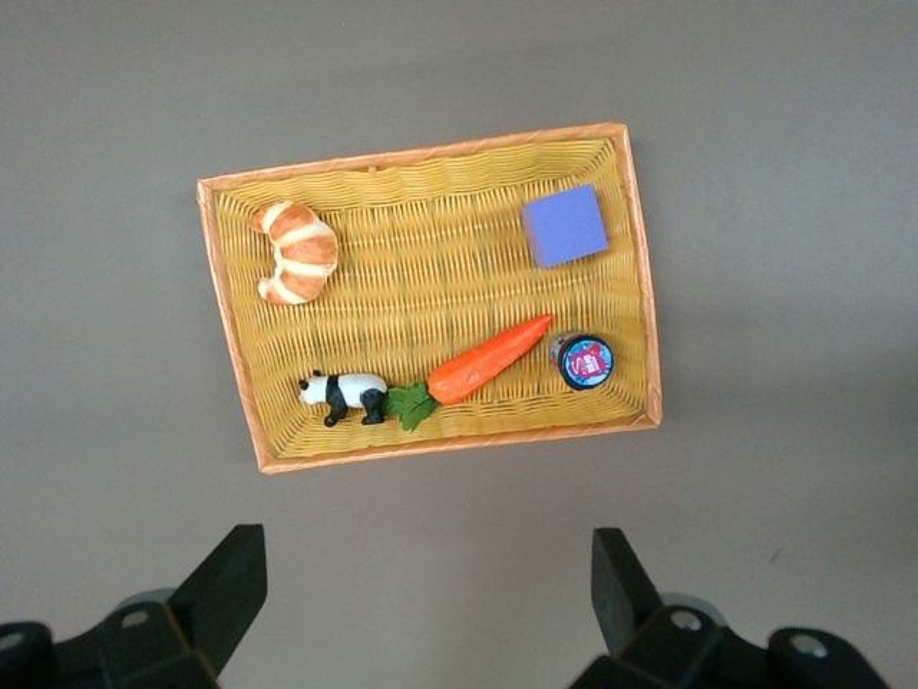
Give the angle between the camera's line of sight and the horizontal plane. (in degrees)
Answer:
83
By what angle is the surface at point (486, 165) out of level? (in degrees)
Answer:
62
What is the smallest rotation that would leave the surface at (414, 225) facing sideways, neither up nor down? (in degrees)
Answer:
88
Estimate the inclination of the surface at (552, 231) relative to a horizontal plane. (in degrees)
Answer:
2
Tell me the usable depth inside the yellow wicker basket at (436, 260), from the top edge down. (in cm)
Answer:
6.3
